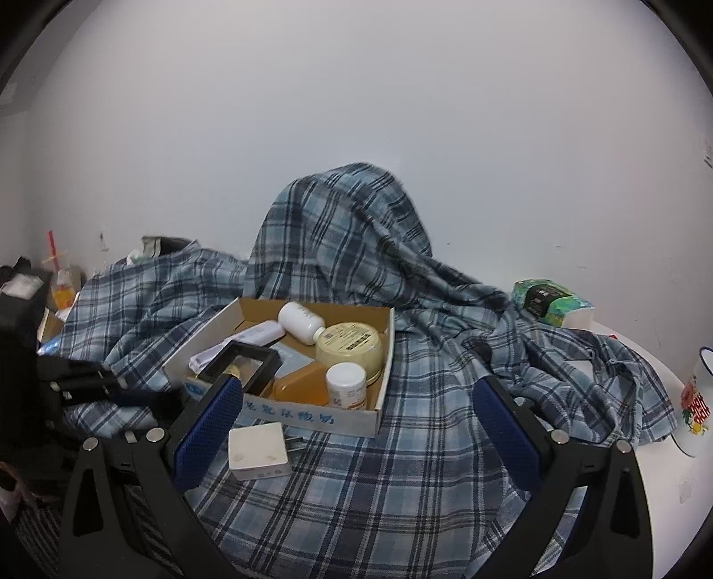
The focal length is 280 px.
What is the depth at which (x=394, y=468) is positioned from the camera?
19.1cm

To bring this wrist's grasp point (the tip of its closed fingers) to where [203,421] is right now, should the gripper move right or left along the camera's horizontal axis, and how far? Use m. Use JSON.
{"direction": "left", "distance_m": 0.051}

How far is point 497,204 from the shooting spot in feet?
1.46

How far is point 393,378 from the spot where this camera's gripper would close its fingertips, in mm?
185

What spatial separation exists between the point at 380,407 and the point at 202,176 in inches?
24.54

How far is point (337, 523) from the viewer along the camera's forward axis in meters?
0.15

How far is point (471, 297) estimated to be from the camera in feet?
1.18

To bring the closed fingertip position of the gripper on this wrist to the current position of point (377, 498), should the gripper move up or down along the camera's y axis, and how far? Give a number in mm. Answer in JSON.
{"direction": "down", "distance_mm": 115}

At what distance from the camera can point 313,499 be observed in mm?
165

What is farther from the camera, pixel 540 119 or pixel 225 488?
pixel 540 119

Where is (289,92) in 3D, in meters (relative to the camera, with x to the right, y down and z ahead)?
(-0.131, -0.410, 0.424)

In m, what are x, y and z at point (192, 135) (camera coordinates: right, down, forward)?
(-0.393, -0.391, 0.489)

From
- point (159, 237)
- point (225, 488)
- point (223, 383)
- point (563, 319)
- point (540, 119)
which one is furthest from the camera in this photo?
point (159, 237)

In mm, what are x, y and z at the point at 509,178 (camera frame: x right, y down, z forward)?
(288, -222, 419)

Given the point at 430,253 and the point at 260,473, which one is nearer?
the point at 260,473

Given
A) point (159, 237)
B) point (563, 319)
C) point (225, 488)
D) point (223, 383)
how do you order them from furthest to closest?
point (159, 237) → point (563, 319) → point (225, 488) → point (223, 383)

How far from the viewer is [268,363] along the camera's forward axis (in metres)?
0.27

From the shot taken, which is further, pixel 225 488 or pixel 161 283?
pixel 161 283

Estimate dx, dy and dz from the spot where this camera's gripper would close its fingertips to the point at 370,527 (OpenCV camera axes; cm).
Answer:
(0.9, 12.5, 1.3)

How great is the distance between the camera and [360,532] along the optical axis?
139 millimetres

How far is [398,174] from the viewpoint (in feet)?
1.52

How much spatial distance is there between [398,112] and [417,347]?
40.6 cm

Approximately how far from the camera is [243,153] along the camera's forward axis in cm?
49.4

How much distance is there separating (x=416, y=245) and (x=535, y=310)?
0.747 feet

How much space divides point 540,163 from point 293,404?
56.1cm

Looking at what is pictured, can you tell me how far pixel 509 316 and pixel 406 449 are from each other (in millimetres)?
184

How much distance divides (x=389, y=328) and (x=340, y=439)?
147 mm
